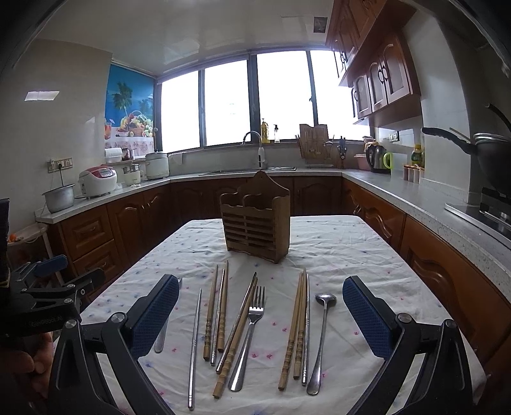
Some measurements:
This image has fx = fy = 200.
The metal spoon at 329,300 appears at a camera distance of 9.8 inches.
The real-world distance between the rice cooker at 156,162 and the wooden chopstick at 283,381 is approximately 75.4 inches.
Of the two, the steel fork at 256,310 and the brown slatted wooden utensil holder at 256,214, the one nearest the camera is the steel fork.
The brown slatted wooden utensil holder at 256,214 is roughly 5.7 inches across.
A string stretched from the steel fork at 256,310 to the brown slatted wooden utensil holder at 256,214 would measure 7.1 inches.
